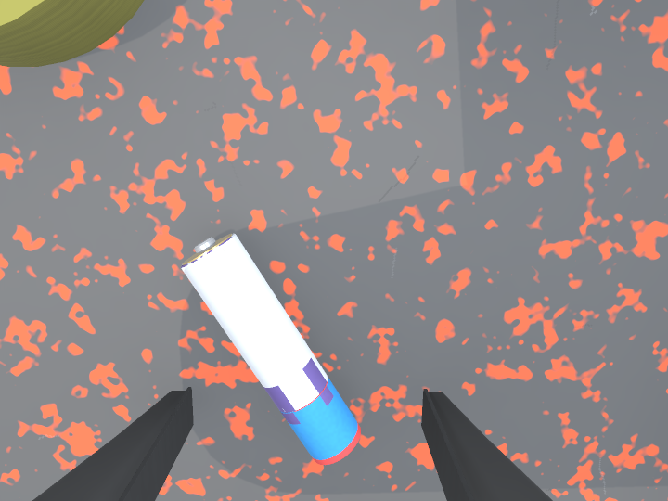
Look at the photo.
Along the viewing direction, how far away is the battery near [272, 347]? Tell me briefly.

Close to 3.0 inches.

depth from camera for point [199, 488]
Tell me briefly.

Close to 3.6 inches.

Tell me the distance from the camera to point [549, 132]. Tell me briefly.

About 3.1 inches from the camera.

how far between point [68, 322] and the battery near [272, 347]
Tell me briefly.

Just about 1.6 inches.

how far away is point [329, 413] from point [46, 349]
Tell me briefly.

2.1 inches

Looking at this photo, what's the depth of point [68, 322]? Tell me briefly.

Approximately 3.3 inches.

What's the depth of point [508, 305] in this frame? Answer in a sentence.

That's 3.4 inches.

